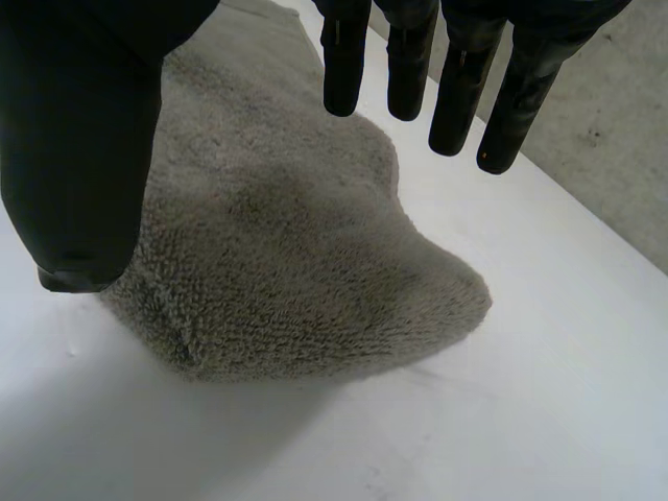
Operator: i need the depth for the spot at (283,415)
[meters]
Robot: 0.158 m
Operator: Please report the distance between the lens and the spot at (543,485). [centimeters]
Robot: 19.0 cm
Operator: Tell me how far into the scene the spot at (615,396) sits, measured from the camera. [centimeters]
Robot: 27.0 cm
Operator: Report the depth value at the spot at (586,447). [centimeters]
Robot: 22.2 cm
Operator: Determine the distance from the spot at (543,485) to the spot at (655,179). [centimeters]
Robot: 49.8 cm
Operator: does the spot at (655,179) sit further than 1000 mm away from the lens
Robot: no
